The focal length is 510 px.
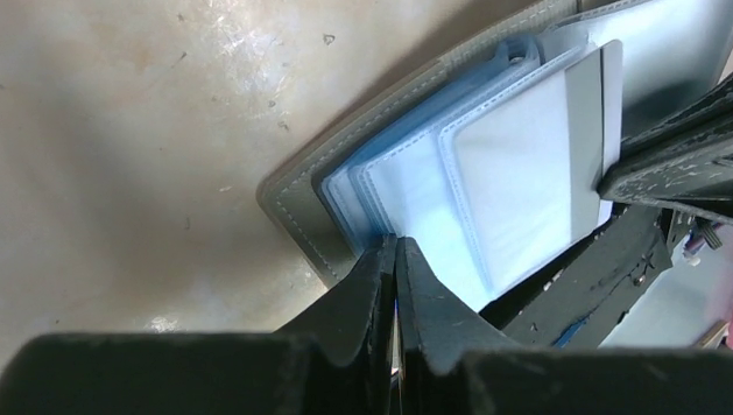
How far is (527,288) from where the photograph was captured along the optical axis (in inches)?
9.97

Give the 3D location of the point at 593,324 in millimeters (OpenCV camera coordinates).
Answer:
(148, 76, 323)

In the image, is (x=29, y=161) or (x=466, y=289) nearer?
(x=29, y=161)

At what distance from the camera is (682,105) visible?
0.17 m

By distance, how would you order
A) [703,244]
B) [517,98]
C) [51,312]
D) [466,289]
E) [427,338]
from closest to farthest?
[427,338] → [51,312] → [517,98] → [466,289] → [703,244]

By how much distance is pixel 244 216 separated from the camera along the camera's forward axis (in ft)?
0.40

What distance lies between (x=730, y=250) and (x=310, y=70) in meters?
0.62

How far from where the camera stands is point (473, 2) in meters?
0.14

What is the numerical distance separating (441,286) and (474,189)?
47 millimetres

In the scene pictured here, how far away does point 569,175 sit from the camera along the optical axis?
0.16 metres

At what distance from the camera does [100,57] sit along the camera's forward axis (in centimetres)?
8.9

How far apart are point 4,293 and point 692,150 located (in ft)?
0.59

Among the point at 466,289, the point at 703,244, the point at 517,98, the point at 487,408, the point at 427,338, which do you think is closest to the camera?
the point at 487,408

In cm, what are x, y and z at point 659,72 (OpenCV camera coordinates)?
(9.3, -4.3, 15.4)

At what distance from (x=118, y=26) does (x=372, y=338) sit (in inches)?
2.71

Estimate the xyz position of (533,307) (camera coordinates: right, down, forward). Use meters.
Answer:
(0.086, 0.051, 0.257)

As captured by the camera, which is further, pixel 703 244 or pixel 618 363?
pixel 703 244

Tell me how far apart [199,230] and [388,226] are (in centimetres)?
4.9

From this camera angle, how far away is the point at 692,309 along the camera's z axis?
54.6 cm

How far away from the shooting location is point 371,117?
12.8cm

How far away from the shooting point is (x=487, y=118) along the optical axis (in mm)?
129

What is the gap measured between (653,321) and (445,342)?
1.473 feet

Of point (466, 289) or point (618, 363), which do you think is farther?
point (466, 289)
